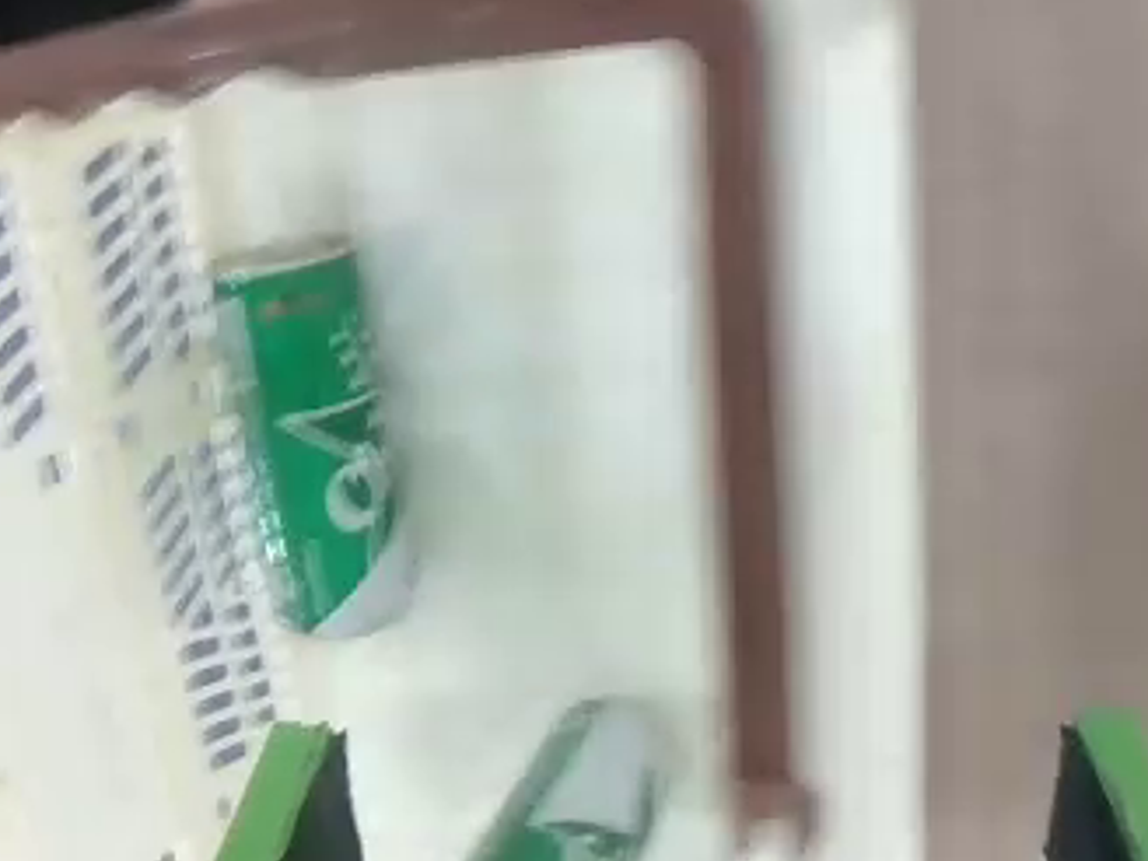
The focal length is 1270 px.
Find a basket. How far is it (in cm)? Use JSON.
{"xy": [624, 155], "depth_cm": 38.7}
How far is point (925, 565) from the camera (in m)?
0.401
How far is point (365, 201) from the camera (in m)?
0.417
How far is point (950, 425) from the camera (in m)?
0.385
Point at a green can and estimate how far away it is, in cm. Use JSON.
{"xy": [292, 306], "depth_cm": 38.3}
